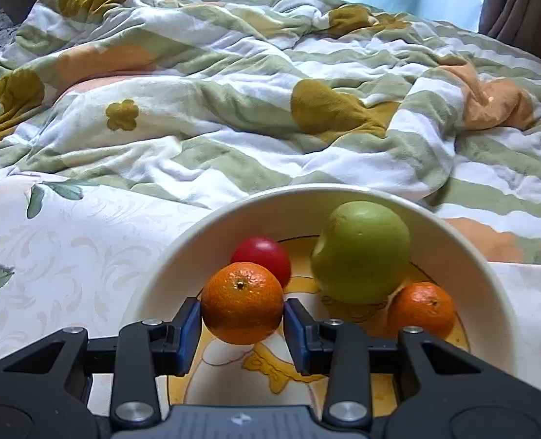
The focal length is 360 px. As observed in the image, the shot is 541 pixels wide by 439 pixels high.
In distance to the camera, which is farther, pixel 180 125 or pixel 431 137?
pixel 180 125

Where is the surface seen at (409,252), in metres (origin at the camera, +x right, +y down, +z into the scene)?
(0.067, 0.016, 0.167)

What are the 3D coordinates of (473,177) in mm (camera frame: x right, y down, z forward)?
(325, -66, 513)

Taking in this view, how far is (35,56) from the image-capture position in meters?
0.737

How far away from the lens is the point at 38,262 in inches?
8.53

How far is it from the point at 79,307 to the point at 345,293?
156 mm

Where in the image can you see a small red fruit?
(262,255)

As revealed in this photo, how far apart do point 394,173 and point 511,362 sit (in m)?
0.307

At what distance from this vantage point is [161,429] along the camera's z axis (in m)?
0.051

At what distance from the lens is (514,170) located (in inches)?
20.42

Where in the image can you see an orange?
(421, 307)

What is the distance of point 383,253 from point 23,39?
103.5 cm

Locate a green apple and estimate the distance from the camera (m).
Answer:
(361, 252), 0.162 m

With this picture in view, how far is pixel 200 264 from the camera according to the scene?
0.189 meters

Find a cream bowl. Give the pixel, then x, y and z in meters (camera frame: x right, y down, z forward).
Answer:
(185, 252), at (-0.044, 0.017, 0.183)

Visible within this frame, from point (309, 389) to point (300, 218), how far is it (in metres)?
0.094

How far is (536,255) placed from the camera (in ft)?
1.164

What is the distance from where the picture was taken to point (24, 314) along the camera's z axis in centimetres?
19.1

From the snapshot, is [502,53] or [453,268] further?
[502,53]

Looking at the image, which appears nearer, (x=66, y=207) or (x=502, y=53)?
(x=66, y=207)

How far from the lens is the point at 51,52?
75.1cm
